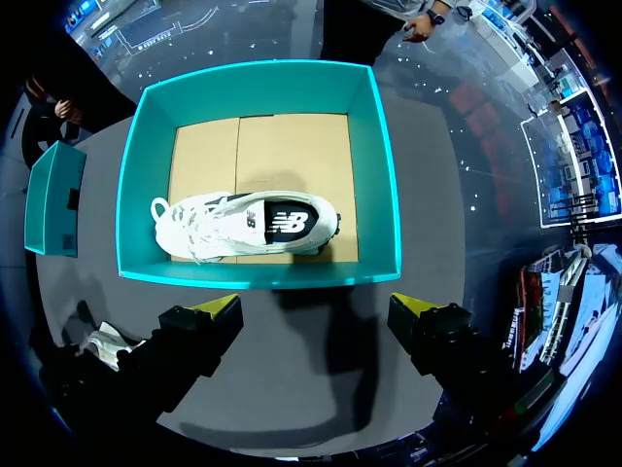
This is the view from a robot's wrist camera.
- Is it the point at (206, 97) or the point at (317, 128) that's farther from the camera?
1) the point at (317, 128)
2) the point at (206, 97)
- 1
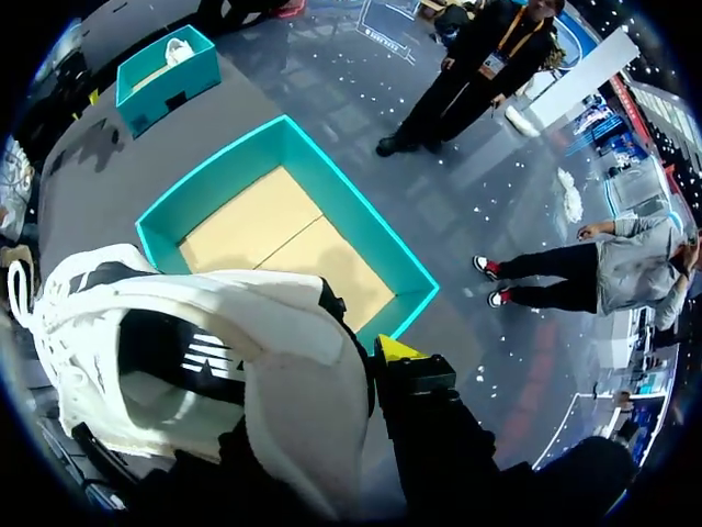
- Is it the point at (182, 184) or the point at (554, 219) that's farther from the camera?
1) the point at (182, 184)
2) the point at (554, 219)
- 2
